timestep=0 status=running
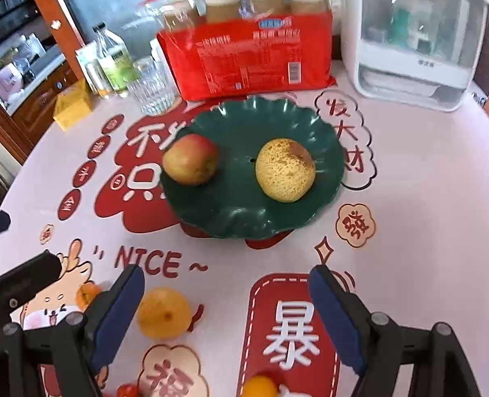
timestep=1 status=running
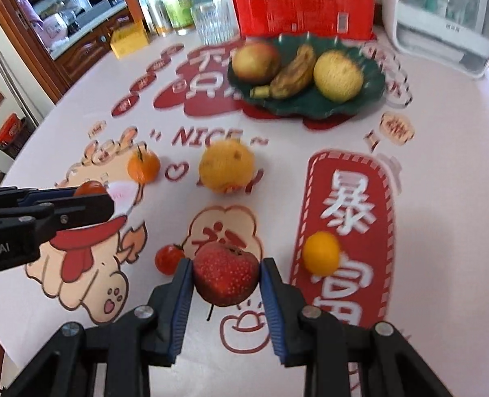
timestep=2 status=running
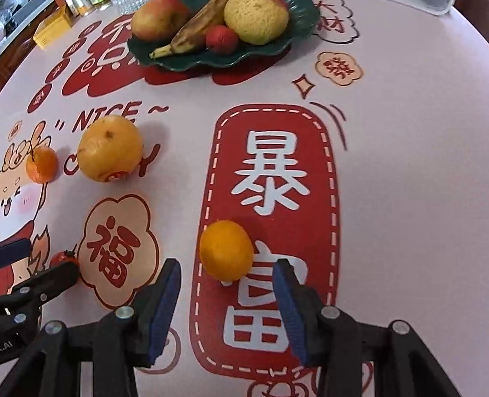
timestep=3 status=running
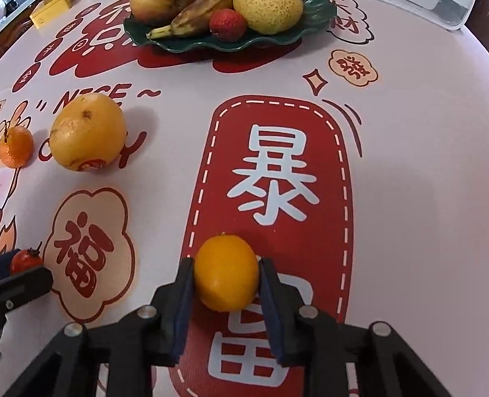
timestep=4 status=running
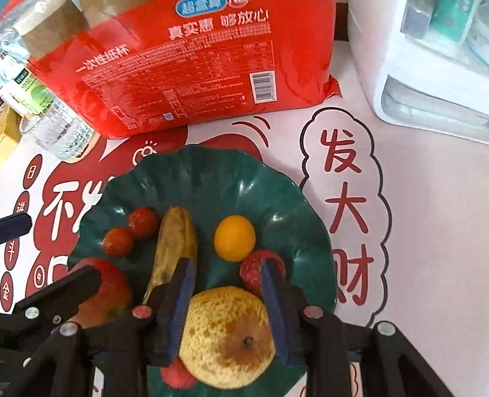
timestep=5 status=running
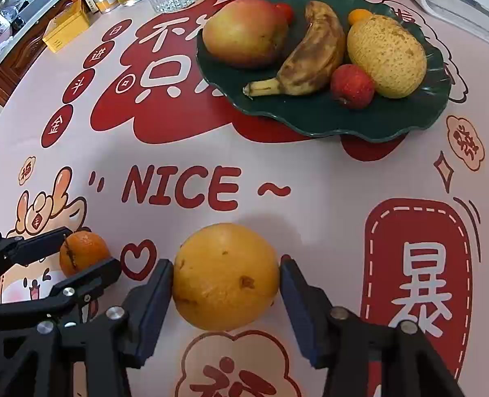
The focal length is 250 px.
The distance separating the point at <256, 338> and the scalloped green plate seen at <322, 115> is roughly 5.9 inches.
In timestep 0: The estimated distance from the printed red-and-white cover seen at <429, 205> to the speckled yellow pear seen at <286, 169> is 8.2 inches.
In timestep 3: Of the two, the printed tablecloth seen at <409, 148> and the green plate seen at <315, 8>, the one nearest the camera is the printed tablecloth.
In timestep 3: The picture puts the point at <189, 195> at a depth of 5.8 inches.
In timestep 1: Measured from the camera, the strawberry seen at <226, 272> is 4.2 inches away.
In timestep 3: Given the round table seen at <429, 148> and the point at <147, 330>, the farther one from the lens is the round table seen at <429, 148>.
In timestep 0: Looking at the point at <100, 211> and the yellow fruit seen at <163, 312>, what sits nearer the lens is the yellow fruit seen at <163, 312>.
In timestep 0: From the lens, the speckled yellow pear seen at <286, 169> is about 9.8 inches away.
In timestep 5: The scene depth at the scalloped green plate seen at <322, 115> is 6.2 inches.
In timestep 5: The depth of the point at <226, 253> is 4.1 inches.
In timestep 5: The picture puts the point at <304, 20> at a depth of 8.4 inches.
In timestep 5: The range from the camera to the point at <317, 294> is 3.6 inches.
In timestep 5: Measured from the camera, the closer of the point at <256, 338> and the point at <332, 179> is the point at <256, 338>.
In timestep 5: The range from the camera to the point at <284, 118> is 5.9 inches.
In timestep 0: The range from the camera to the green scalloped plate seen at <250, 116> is 14.6 inches.
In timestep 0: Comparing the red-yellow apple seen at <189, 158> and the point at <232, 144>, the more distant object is the point at <232, 144>.
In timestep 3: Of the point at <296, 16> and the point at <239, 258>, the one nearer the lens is the point at <239, 258>.
